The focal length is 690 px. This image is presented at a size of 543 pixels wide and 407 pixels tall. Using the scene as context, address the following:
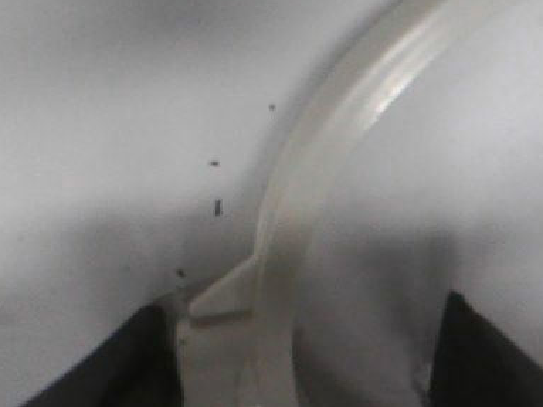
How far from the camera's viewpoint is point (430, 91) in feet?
0.382

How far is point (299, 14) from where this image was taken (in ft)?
0.367

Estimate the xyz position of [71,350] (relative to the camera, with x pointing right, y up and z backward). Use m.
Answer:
(-0.035, -0.026, -0.124)

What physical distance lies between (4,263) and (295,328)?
0.051 meters

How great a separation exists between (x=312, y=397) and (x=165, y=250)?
0.040 metres

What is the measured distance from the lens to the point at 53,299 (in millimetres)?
122

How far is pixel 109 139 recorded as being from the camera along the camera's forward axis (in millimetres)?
115

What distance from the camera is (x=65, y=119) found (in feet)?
0.373

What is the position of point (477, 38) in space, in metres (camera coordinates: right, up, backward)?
(0.034, 0.028, -0.115)

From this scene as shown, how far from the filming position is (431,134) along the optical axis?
0.389 ft

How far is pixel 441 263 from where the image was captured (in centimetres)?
12.5

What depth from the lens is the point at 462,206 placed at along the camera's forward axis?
0.402 feet

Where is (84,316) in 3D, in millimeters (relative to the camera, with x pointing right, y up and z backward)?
(-32, -20, -123)

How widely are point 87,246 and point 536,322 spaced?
83 millimetres

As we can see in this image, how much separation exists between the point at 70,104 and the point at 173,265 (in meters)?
0.032

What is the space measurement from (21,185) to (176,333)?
0.115 ft

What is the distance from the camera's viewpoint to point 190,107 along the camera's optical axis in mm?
115
